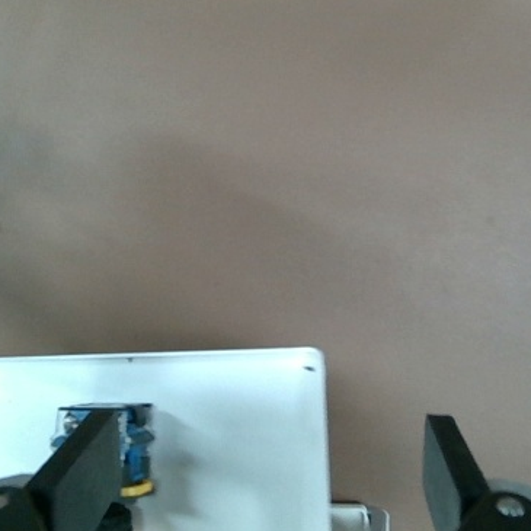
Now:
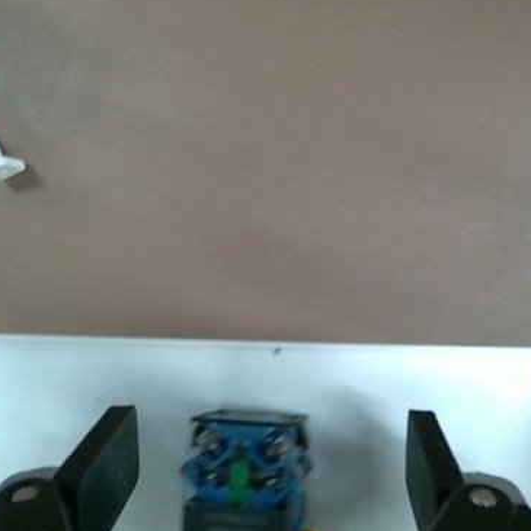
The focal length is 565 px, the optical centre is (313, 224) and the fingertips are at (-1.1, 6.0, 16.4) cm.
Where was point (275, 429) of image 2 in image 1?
[117, 412]
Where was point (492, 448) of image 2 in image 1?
[275, 418]
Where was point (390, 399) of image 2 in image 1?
[209, 389]
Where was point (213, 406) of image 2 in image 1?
[86, 401]
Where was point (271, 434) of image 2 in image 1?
[114, 415]
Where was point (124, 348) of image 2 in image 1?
[26, 364]
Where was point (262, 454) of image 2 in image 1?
[111, 429]
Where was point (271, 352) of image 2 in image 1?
[126, 360]
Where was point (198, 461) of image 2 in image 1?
[66, 437]
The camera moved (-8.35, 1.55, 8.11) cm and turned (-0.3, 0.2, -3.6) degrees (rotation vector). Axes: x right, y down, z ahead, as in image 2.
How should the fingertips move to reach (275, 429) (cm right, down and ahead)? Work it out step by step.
Match in image 1: (117, 412)
Lens distortion: small
With the camera's turn undone = (117, 412) rotated by (0.3, -0.2, 3.6) degrees = (104, 396)
Shift in x = 104 - 275 = -171 px
Pixels from centre = 104 - 313 = -209 px
Depth = (focal length * move right - pixels from centre * move ahead) / shift = (565 * (-8.35) - (-209) * 8.11) / (-171) = (-4717.75 - (-1694.99)) / (-171) = -3022.76 / (-171) = 17.7 cm
Right of the camera = (x - centre x) * depth / focal length = (275 - 313) * 17.7 / 565 = -1.2 cm
Down from the camera = (y - centre y) * depth / focal length = (429 - 224) * 17.7 / 565 = 6.4 cm
Offset = (right, down, depth) - fingertips = (-1.2, 6.4, 17.7) - (-1.1, 6.0, 16.4) = (-0.1, 0.4, 1.3) cm
Between the fingers? maybe
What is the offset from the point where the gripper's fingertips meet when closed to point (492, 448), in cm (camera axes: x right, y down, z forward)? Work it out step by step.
Match in image 1: (275, 418)
Lens distortion: small
With the camera's turn undone = (275, 418) rotated by (0.3, -0.2, 3.6) degrees = (261, 412)
Shift in x = 261 - 492 = -231 px
Pixels from centre = 261 - 313 = -52 px
Depth = (focal length * move right - pixels from centre * move ahead) / shift = (565 * (-8.35) - (-52) * 8.11) / (-231) = (-4717.75 - (-421.72)) / (-231) = -4296.03 / (-231) = 18.6 cm
Right of the camera = (x - centre x) * depth / focal length = (492 - 313) * 18.6 / 565 = 5.9 cm
Down from the camera = (y - centre y) * depth / focal length = (448 - 224) * 18.6 / 565 = 7.4 cm
Offset = (right, down, depth) - fingertips = (5.9, 7.4, 18.6) - (-1.1, 6.0, 16.4) = (7.0, 1.4, 2.2) cm
Between the fingers? no
